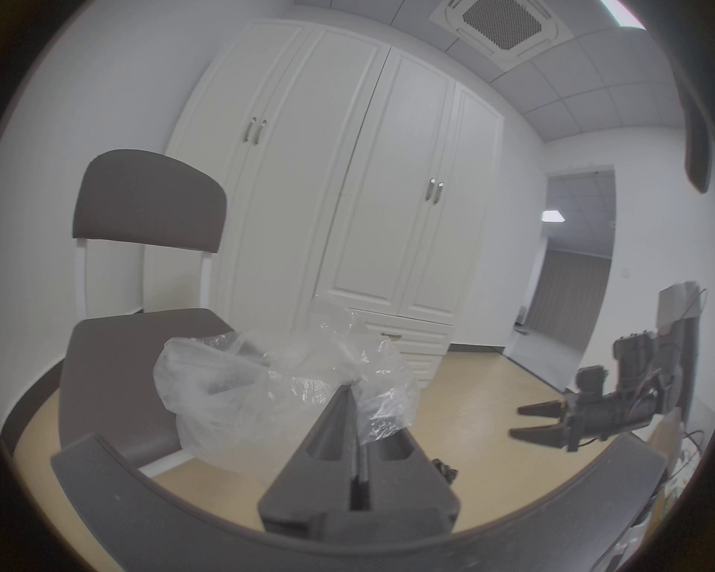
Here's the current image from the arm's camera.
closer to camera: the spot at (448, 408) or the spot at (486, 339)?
The spot at (448, 408)
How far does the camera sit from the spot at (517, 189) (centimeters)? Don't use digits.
One hundred fifty-four centimetres
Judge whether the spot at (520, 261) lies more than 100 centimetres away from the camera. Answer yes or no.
Yes
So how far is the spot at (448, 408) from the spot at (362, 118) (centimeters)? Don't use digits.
One hundred fifty-one centimetres
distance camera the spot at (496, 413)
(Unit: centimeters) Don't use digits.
Ninety-one centimetres
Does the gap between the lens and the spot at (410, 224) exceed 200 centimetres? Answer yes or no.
No
